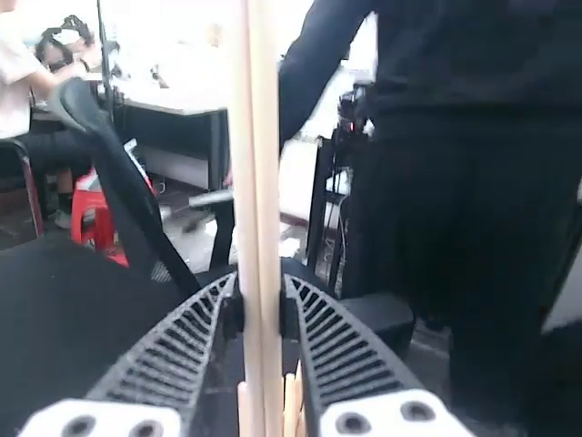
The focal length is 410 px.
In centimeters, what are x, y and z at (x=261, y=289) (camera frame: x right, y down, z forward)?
(-0.7, 2.3, 12.1)

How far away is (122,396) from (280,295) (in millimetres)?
55

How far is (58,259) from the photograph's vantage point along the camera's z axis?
0.586 m

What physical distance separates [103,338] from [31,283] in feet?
0.503

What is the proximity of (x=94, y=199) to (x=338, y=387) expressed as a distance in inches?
48.35

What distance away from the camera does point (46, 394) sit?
1.267 feet

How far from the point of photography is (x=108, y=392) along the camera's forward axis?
80 millimetres

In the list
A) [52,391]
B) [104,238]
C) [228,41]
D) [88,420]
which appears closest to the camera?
[88,420]

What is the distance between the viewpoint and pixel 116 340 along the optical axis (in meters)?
0.456

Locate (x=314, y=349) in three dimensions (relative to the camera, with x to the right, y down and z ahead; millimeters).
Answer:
(6, 31, 94)

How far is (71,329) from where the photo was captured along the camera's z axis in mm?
466

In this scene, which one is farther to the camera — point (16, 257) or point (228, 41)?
point (16, 257)

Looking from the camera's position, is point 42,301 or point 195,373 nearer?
point 195,373

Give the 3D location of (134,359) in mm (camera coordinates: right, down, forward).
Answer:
(-32, 31, 89)

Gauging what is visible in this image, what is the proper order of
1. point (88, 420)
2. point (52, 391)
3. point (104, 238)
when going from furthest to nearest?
1. point (104, 238)
2. point (52, 391)
3. point (88, 420)

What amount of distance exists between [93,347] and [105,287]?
0.108 meters

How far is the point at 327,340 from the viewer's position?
9.7 centimetres

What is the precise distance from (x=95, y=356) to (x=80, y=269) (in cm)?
17.4

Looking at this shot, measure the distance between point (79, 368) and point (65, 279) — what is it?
16.5cm

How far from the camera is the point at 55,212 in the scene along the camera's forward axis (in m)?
1.464

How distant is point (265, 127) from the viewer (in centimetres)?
10.7

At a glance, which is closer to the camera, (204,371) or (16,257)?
(204,371)

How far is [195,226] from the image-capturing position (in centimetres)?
164.7
